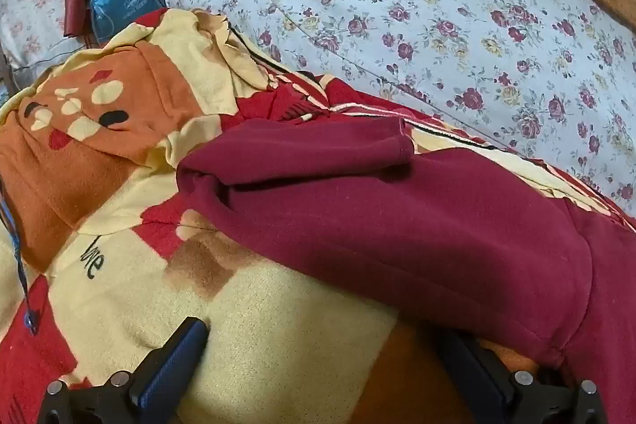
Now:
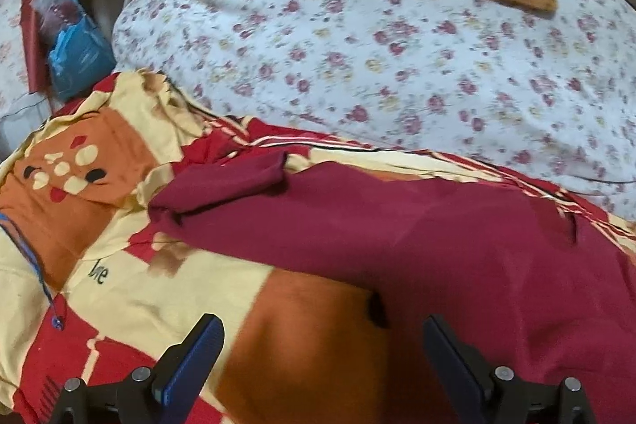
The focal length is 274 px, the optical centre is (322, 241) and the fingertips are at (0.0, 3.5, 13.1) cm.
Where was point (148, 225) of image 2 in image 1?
[174, 196]
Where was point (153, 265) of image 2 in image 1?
[175, 266]
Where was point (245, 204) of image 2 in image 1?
[349, 189]
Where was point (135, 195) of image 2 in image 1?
[163, 149]
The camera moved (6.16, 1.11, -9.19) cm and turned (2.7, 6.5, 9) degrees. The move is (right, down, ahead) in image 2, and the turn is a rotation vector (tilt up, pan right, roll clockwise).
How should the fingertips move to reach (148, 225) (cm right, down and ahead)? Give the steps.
Match in image 1: (174, 196)
Lens distortion: too large to triangulate
Depth by eye ≈ 25.7 cm
Right of the camera ≈ -19.2 cm
Down from the camera ≈ -1.7 cm
From the fingertips = (right, down, depth) - fingertips = (-19.2, -1.7, 25.7) - (0.0, 3.5, 13.1) = (-19.2, -5.2, 12.6) cm
If I closed now, would that point be between the fingertips? no
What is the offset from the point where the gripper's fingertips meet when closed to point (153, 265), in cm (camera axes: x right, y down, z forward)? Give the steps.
Match in image 1: (175, 266)
Lens distortion: noticeable, but triangulation still works here
Corrected for the turn = (175, 266) rotated by (-2.7, -6.5, -9) degrees = (138, 308)
Parallax in y = 308 - 265 = 43 px
Pixels from centre = 308 - 241 = 67 px
Depth = (focal length * move down - pixels from centre * move ahead) / parallax = (274 * 1.11 - 67 * (-9.19)) / 43 = (304.14 - (-615.73)) / 43 = 919.87 / 43 = 21.4 cm
Right of the camera ≈ -15.3 cm
Down from the camera ≈ 2.2 cm
From the fingertips = (right, down, depth) - fingertips = (-15.3, 2.2, 21.4) - (0.0, 3.5, 13.1) = (-15.3, -1.3, 8.3) cm
If I closed now, would that point be between the fingertips? no
